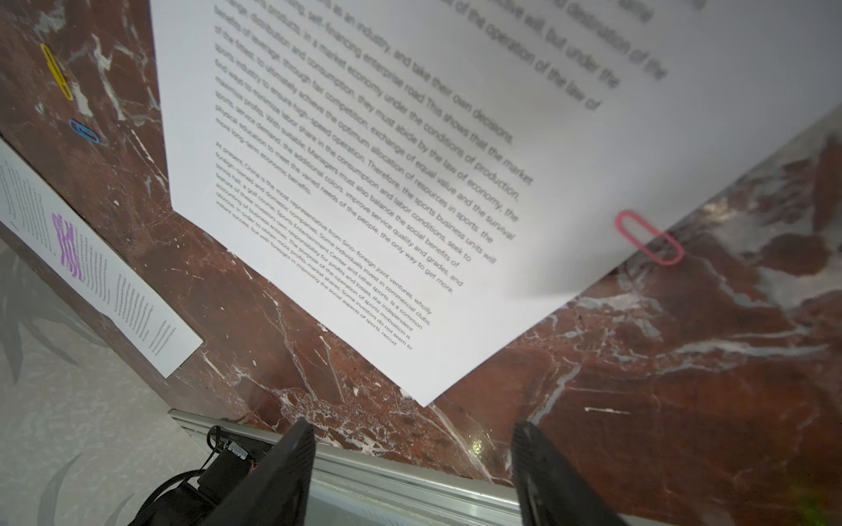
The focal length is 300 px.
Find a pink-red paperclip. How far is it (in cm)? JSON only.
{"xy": [629, 214], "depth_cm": 9.4}
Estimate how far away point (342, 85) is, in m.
0.112
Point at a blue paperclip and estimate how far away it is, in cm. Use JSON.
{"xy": [77, 126], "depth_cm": 20.8}
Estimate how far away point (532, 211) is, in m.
0.106
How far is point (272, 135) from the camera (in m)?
0.138
